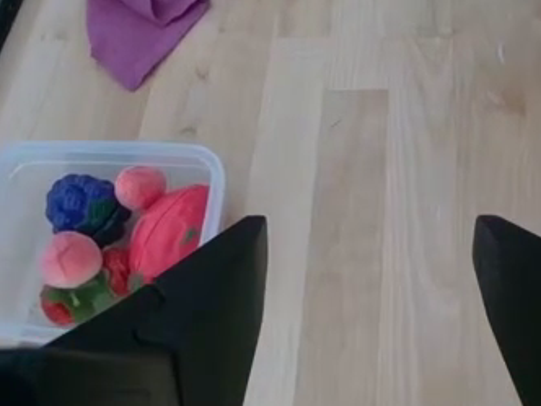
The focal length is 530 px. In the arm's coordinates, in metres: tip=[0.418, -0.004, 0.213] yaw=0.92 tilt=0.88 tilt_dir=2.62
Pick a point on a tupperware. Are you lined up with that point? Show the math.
Tupperware: pixel (79, 238)
Spot straight below the gripper: (408, 377)
Offset right in the image: about -0.186 m
Offset up in the image: about 0.073 m
Image right, in the arm's axes = (cos(yaw), sin(yaw)) = (cos(0.92), sin(0.92)) = (0.606, 0.796)
Image up, in the arm's axes = (-sin(yaw), cos(yaw)) = (-0.796, 0.606)
Move = offset right * image right + offset up * image up = -0.186 * (0.606, 0.796) + 0.073 * (-0.796, 0.606) = (-0.171, -0.104) m
Target = tip + move = (0.418, -0.004) + (-0.171, -0.104) = (0.247, -0.108) m
Length of the move = sqrt((-0.171)^2 + (-0.104)^2) = 0.200 m
Lined up (within 0.02 m)? 0.200 >= 0.02, so no
